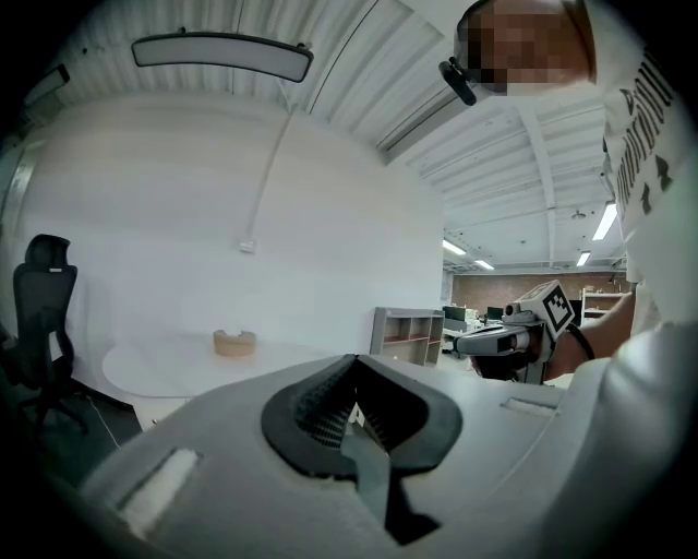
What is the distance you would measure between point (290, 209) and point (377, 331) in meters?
1.152

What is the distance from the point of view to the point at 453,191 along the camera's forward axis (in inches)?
75.22

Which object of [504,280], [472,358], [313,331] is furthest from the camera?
[504,280]

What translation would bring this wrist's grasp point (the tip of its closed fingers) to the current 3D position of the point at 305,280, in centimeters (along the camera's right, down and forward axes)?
(-31.2, -3.6, 99.1)

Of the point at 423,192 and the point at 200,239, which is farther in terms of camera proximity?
the point at 423,192

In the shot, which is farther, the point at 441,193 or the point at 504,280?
the point at 504,280

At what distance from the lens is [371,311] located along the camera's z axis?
4.484 ft

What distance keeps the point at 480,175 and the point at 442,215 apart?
69.6cm

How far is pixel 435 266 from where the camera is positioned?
1.825 meters

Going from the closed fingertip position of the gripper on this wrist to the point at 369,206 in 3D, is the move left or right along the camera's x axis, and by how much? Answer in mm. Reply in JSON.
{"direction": "right", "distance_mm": 154}

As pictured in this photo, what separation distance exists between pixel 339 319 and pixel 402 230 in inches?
40.90

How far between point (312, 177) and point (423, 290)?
153.3 centimetres

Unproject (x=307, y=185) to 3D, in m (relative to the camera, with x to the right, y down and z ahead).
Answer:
(-0.319, -0.679, 1.096)

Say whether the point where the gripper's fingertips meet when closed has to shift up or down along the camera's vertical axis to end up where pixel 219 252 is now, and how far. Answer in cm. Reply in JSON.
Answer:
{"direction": "up", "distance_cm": 20.3}

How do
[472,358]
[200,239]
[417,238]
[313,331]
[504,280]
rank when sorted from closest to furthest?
[472,358] < [200,239] < [313,331] < [417,238] < [504,280]

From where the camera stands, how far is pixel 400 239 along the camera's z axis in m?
1.539

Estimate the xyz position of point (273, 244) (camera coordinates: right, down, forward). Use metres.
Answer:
(-0.498, -0.216, 0.995)

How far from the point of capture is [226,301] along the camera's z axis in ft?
2.808

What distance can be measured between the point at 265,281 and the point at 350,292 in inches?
24.42

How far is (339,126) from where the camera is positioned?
1217 millimetres

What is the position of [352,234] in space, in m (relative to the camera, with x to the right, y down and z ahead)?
(0.018, -0.344, 1.281)

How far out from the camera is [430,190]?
1827 millimetres

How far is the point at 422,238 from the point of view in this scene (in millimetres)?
1710

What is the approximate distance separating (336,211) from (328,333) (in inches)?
36.53

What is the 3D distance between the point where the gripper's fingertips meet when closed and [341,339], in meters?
1.202

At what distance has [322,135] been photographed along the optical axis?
3.751 ft

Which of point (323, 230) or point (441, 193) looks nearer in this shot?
point (323, 230)
